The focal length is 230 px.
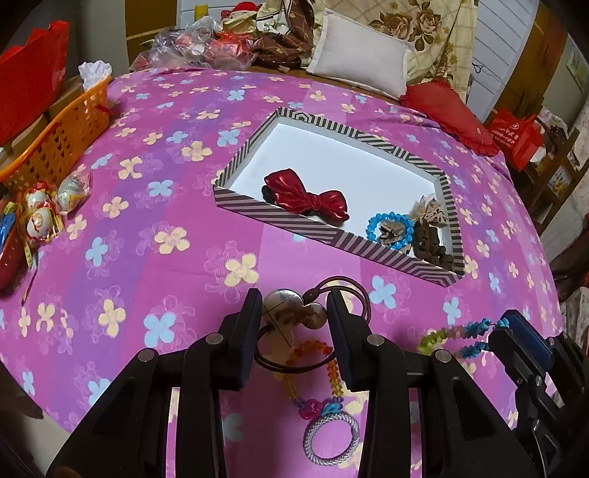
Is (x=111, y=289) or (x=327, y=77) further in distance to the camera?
(x=327, y=77)

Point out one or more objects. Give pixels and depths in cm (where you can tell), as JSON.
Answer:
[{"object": "blue bead bracelet", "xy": [390, 228]}, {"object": "orange basket", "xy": [60, 143]}, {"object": "red bow", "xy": [308, 196], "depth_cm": 26.6}, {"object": "dark hair tie", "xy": [349, 293]}, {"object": "pink floral bedspread", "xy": [147, 230], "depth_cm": 23.9}, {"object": "shell-coloured button charm", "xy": [295, 310], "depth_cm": 11.7}]

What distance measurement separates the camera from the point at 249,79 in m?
0.52

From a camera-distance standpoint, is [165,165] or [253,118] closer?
[165,165]

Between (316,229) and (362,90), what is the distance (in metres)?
0.76

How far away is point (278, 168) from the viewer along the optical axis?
324 mm

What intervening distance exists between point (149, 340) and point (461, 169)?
70.2 centimetres

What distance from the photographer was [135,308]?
19.0 centimetres

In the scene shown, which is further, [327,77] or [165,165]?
[327,77]

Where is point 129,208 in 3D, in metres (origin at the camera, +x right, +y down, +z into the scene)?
(-0.221, -0.041, 0.250)

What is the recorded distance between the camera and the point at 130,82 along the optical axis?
0.43m

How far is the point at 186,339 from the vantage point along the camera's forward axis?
18.7 cm

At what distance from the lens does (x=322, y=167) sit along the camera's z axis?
34.1 centimetres

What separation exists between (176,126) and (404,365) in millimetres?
467

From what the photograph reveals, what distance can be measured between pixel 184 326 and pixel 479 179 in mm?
718

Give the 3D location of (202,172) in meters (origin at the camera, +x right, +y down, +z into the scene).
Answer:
(-0.131, -0.095, 0.301)

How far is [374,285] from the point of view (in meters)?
0.25

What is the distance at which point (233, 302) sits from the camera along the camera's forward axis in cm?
21.6
